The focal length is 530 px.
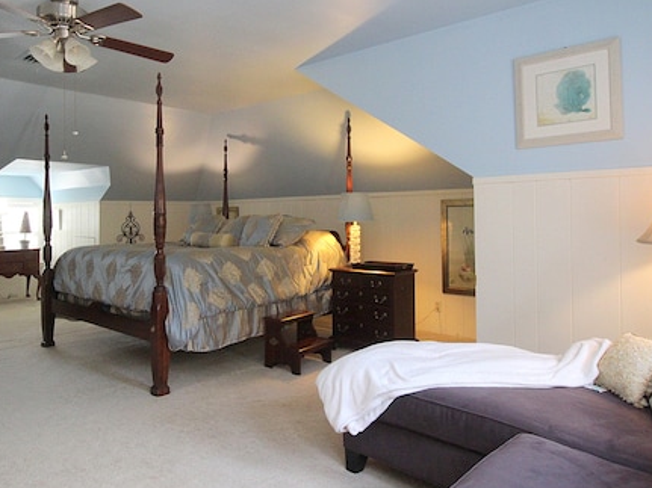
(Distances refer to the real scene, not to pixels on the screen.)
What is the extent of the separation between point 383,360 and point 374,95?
84.5 inches

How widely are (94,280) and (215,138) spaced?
108 inches

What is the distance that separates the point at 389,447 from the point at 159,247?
2.03m

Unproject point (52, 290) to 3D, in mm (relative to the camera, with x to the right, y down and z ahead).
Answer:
(-2532, 433, 4673)

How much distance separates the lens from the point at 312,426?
9.88 feet

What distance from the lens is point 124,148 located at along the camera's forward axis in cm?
611

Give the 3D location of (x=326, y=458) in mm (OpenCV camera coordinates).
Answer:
(-9, 1044, 2635)

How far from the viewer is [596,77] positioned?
118 inches

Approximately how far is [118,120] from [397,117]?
11.1ft

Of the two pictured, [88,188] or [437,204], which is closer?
[437,204]

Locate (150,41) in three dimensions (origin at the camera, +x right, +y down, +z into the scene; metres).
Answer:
(-1.24, -1.43, 3.53)

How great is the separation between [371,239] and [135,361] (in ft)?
8.83

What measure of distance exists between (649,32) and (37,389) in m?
4.32

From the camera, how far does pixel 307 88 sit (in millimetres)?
4853

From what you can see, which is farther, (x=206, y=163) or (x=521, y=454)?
(x=206, y=163)

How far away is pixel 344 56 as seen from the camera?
3898mm

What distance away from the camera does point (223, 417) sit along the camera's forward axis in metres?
3.14

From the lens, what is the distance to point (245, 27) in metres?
3.31

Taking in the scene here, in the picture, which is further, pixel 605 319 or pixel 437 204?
pixel 437 204

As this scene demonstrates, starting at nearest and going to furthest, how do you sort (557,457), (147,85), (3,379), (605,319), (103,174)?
(557,457), (605,319), (3,379), (147,85), (103,174)

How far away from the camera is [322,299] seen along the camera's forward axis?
5005mm

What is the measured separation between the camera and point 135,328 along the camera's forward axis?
386 centimetres

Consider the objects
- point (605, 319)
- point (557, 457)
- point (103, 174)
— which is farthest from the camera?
point (103, 174)
